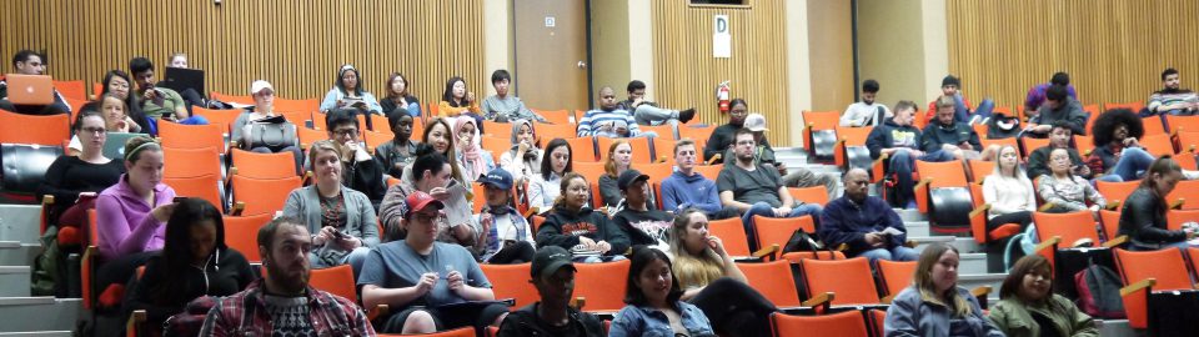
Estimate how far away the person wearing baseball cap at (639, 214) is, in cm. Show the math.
Opposite edges: (634, 169), (634, 247)
Real size: about 37.2 cm
Apparent size = 247 - 169 = 78 px
Focal length: about 1400 px
Distance from the camera = focal length * real size / apparent size = 1400 * 37.2 / 78 = 667.7 cm
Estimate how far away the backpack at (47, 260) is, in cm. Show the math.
Opposite edges: (47, 227), (47, 296)
Real size: about 26.3 cm
Apparent size = 296 - 227 = 69 px
Distance from the camera = focal length * real size / apparent size = 1400 * 26.3 / 69 = 533.6 cm
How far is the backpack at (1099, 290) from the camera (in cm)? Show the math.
Opposite edges: (1099, 264), (1099, 318)
Real size: about 25.5 cm
Apparent size = 318 - 264 = 54 px
Distance from the camera = focal length * real size / apparent size = 1400 * 25.5 / 54 = 661.1 cm
